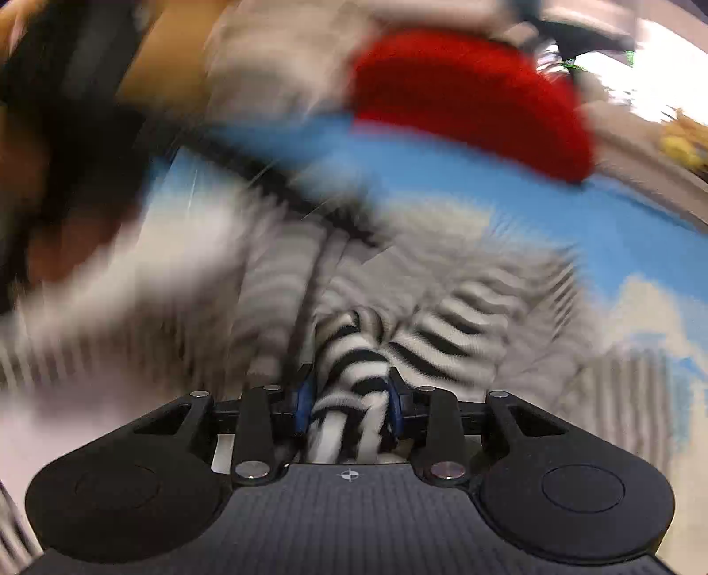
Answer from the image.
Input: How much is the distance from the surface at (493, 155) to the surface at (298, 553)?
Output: 27.9 inches
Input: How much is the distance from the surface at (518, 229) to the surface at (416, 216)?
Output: 5.0 inches
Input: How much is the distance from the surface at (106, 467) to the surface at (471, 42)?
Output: 31.6 inches
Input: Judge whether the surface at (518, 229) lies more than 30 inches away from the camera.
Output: no
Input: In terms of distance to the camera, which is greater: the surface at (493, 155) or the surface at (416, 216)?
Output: the surface at (493, 155)
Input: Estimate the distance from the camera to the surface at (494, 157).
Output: 22.9 inches
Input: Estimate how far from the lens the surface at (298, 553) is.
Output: 1.4 inches
